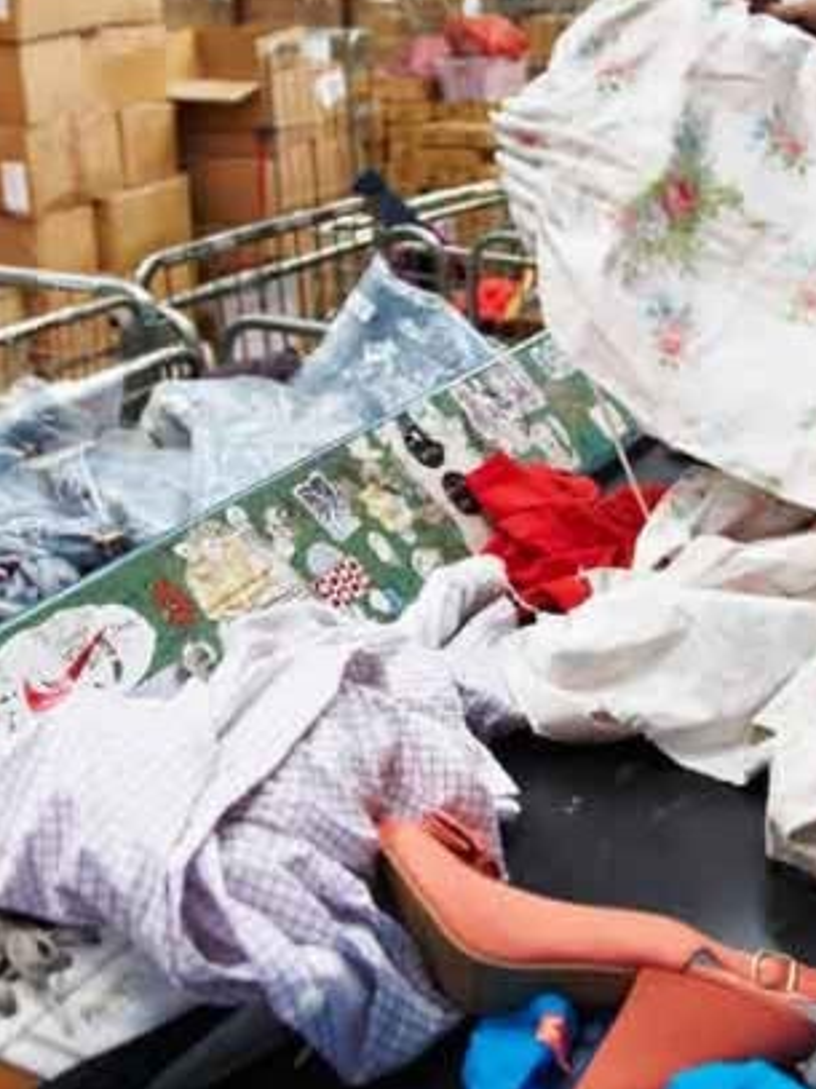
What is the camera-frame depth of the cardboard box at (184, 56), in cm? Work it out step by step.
Opposite edges: (167, 29), (171, 94)
Real size across the view ≈ 28.2 cm
Size in the image = sqrt((171 - 167)^2 + (94 - 29)^2) = 65 px
Focal length ≈ 1410 px
Depth = focal length * real size / size in the image = 1410 * 28.2 / 65 = 611.7 cm
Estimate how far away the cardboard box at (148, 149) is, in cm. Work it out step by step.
Opposite edges: (148, 101), (147, 183)
Real size across the view ≈ 31.8 cm
Size in the image = sqrt((148 - 147)^2 + (183 - 101)^2) = 82 px
Depth = focal length * real size / size in the image = 1410 * 31.8 / 82 = 546.8 cm
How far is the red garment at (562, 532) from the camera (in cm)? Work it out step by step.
Opposite edges: (461, 488), (663, 489)
Real size across the view ≈ 23.6 cm
Size in the image = sqrt((663 - 461)^2 + (489 - 488)^2) = 202 px
Depth = focal length * real size / size in the image = 1410 * 23.6 / 202 = 164.7 cm
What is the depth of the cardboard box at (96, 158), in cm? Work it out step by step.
Opposite edges: (95, 110), (103, 196)
Real size across the view ≈ 32.2 cm
Size in the image = sqrt((103 - 95)^2 + (196 - 110)^2) = 86 px
Depth = focal length * real size / size in the image = 1410 * 32.2 / 86 = 527.9 cm
